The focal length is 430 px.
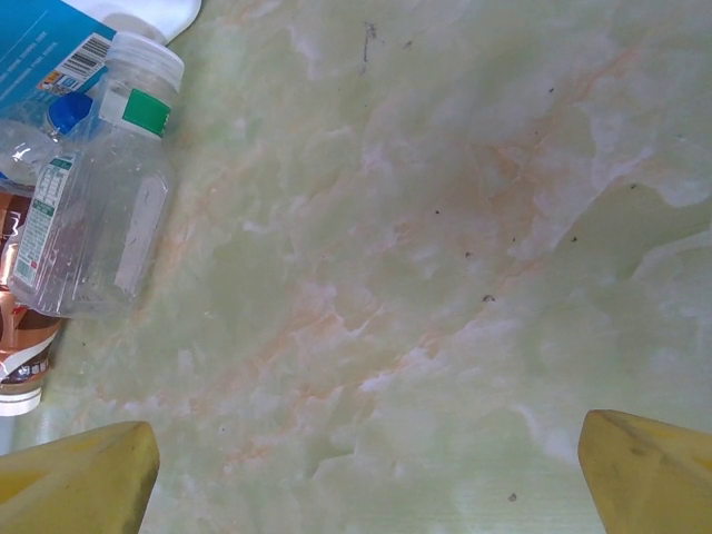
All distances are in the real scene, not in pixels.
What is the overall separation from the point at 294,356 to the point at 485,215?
11.1cm

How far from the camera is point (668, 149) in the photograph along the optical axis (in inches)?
5.61

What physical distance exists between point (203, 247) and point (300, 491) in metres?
0.14

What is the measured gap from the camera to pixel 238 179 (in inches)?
9.68

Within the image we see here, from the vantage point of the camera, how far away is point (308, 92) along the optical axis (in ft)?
0.74

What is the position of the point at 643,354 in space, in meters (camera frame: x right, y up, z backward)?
(0.093, -0.028, -0.140)

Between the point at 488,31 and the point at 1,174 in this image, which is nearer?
the point at 488,31

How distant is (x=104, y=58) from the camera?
285 mm

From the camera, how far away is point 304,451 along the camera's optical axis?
0.20 meters

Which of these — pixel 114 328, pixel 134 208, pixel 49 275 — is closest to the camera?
pixel 49 275

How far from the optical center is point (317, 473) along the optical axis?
19.7cm

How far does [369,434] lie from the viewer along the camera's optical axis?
186mm

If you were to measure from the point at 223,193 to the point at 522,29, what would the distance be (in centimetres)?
17.3

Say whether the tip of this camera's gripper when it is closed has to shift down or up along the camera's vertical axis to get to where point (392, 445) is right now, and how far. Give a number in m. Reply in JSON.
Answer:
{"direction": "down", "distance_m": 0.038}

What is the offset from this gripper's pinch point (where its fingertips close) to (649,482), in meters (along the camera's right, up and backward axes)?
(0.047, 0.001, 0.021)

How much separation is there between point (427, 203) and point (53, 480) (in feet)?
0.50

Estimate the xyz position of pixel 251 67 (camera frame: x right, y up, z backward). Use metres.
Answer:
(-0.062, 0.117, -0.251)

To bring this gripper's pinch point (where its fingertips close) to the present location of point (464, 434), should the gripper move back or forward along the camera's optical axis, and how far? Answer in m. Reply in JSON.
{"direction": "forward", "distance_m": 0.073}

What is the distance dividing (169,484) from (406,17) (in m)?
0.28

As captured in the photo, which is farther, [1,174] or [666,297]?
[1,174]

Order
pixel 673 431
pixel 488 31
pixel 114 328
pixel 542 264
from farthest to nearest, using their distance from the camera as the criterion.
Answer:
pixel 114 328, pixel 488 31, pixel 542 264, pixel 673 431

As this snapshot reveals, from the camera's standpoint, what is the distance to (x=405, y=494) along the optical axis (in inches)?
6.88

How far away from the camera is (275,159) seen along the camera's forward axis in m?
0.23

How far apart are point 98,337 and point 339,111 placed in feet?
0.75

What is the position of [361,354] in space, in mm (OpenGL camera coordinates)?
(1, -38, -193)

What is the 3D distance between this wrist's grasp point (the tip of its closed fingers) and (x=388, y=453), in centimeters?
9.8
